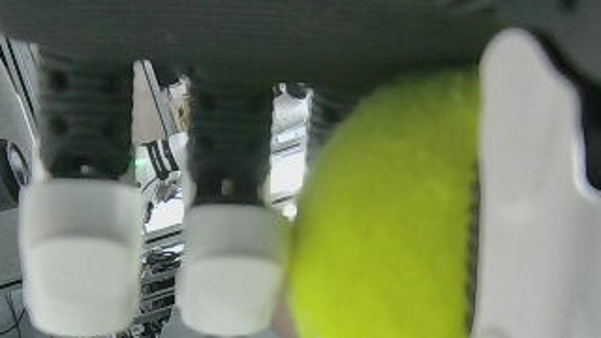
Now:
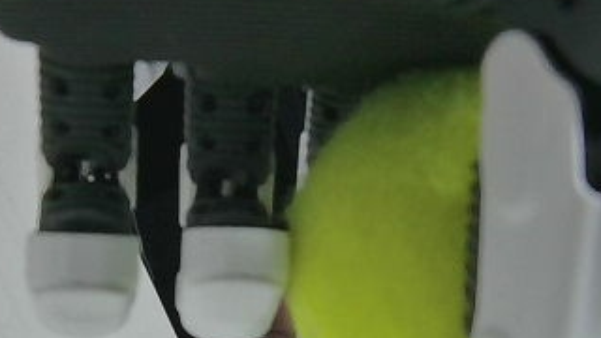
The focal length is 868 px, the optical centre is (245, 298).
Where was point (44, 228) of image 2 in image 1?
moved
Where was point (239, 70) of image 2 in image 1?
on the gripper
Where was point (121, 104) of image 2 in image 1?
on the gripper
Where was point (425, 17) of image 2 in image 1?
on the gripper
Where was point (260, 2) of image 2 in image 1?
on the gripper
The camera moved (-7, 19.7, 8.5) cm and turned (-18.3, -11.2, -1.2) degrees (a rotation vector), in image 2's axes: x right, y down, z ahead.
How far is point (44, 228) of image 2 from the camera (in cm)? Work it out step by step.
Match in image 1: it moved, so can't triangulate
Depth ≈ 13.7 cm
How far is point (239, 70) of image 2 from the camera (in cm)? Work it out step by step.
Match in image 1: it moves with the camera, so can't triangulate
Depth ≈ 10.3 cm
